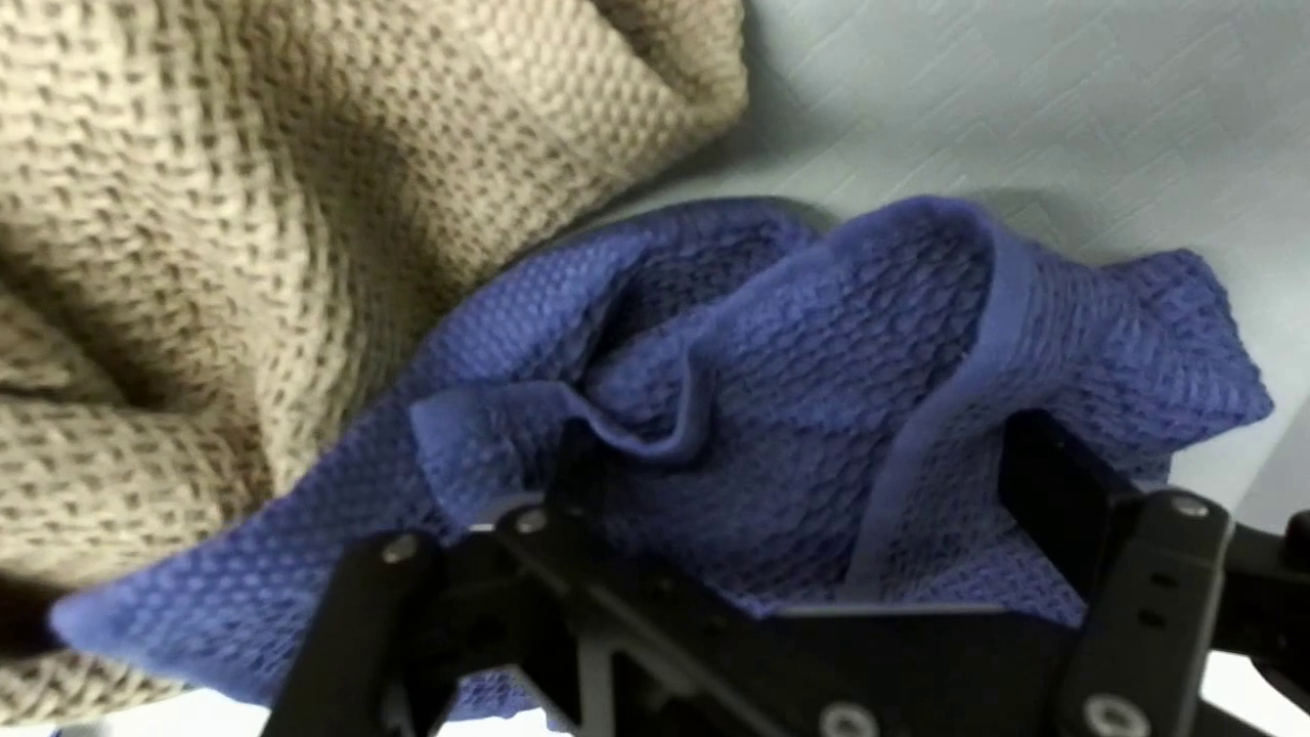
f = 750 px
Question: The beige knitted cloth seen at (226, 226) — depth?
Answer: About 11.5 cm

